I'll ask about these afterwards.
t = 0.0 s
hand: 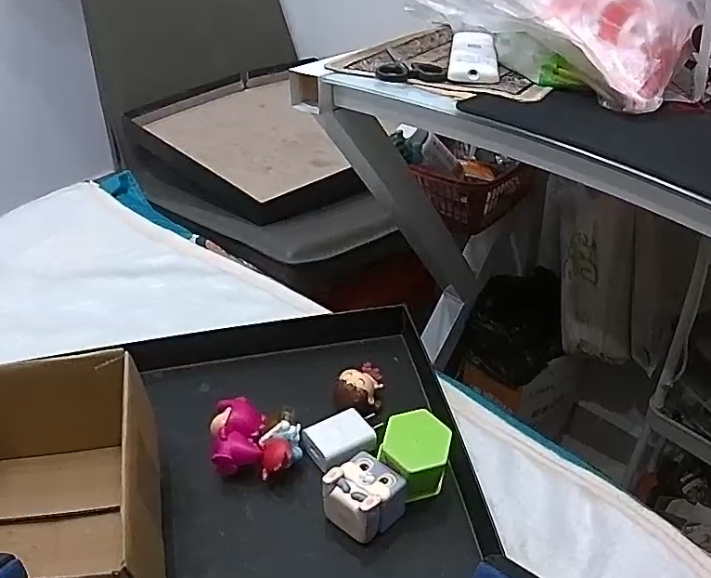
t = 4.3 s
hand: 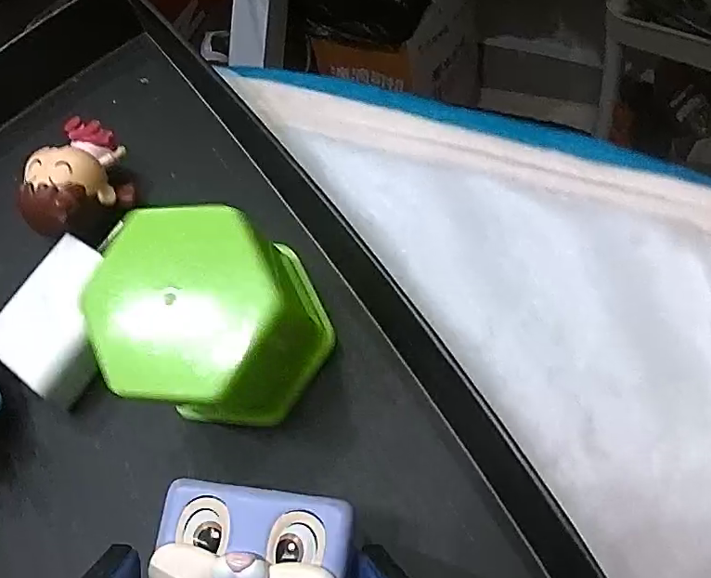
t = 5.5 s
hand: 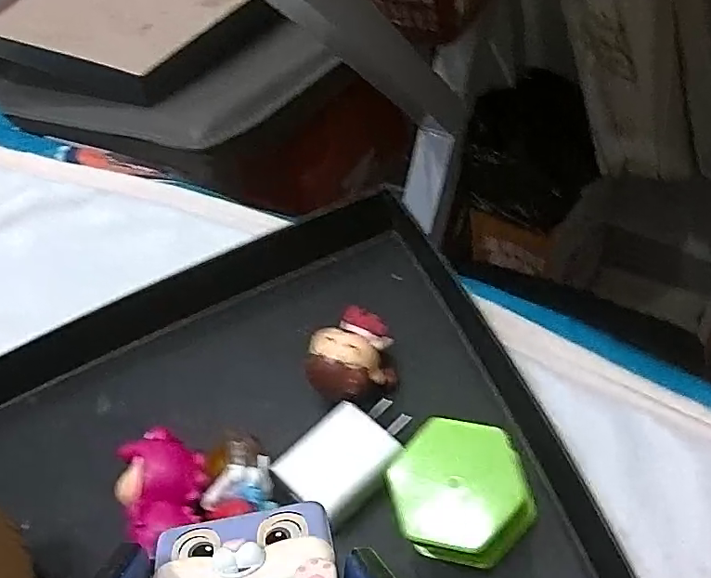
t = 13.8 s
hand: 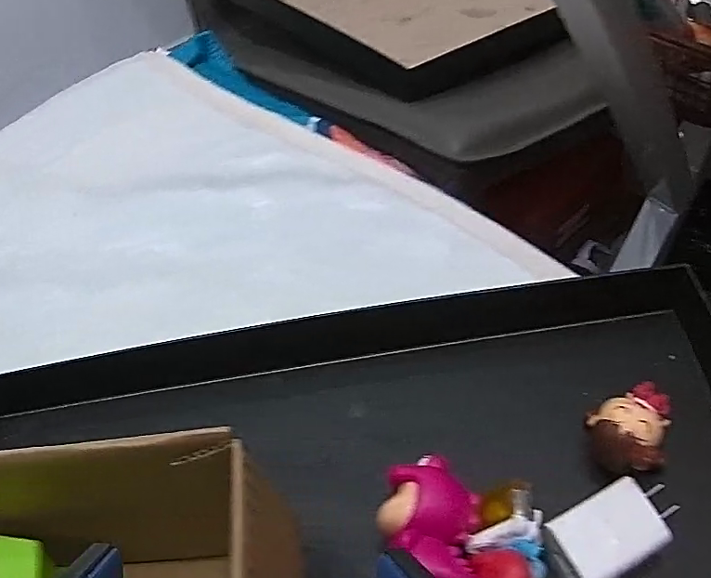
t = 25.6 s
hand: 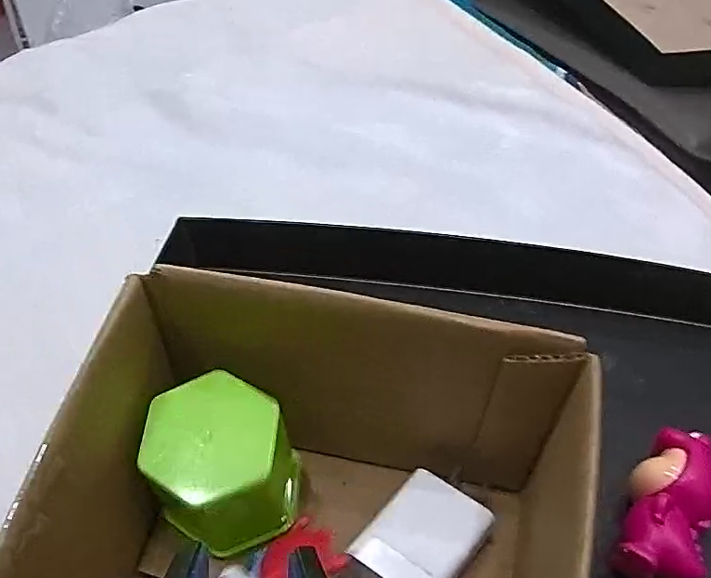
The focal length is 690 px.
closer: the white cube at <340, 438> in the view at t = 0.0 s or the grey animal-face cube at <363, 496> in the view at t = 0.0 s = the grey animal-face cube
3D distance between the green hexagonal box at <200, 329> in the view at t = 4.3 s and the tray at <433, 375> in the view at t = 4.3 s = 7 centimetres
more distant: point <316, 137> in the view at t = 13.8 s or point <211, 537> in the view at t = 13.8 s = point <316, 137> in the view at t = 13.8 s
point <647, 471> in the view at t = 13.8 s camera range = 31 centimetres
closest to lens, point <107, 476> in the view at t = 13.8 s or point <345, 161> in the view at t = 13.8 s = point <107, 476> in the view at t = 13.8 s
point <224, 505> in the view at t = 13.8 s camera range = 26 centimetres
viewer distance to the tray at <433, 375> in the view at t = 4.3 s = 19 centimetres
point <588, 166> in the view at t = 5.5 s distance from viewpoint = 73 centimetres
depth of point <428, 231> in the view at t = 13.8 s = 45 centimetres
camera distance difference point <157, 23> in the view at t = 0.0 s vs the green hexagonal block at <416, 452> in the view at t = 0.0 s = 63 centimetres
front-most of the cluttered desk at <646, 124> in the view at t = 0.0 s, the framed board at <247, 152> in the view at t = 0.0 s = the cluttered desk
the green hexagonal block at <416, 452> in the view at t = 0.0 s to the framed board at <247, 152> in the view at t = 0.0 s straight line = 69 centimetres
